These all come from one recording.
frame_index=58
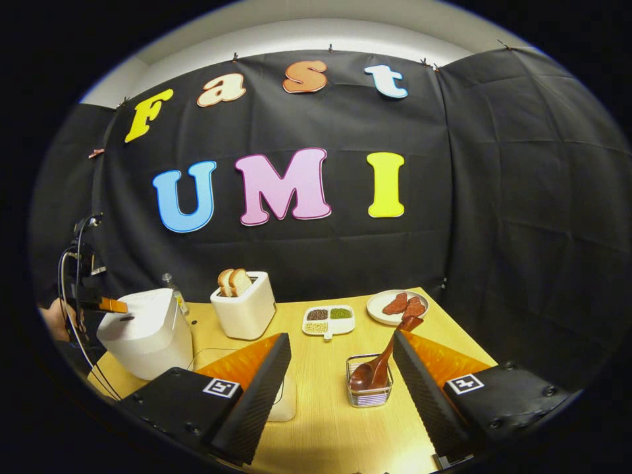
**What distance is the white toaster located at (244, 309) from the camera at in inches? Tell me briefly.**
20.0 in.

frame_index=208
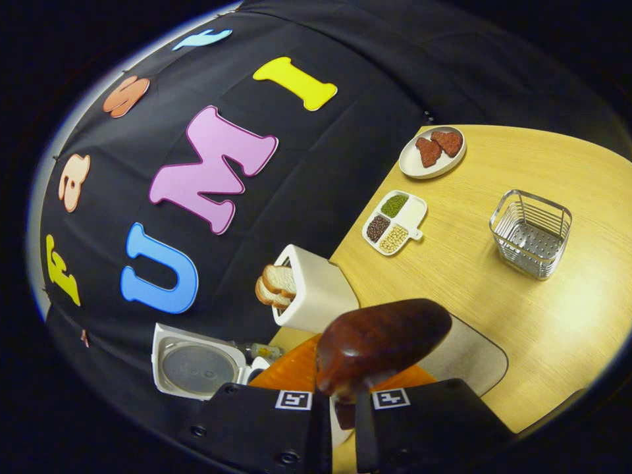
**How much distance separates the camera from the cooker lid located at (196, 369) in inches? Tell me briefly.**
About 13.6 in from the camera.

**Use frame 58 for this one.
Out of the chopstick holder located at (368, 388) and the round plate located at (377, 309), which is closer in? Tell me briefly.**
Should be the chopstick holder.

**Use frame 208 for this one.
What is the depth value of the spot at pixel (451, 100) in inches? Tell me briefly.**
Somewhere near 21.1 in.

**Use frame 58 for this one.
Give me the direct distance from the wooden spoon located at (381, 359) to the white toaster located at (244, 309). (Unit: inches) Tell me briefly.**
Roughly 14.7 in in a straight line.

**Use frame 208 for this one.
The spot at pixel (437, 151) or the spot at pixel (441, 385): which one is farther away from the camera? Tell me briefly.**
Farther: the spot at pixel (437, 151)

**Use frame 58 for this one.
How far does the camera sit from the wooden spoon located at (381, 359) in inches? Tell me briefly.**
Depth: 11.2 in.

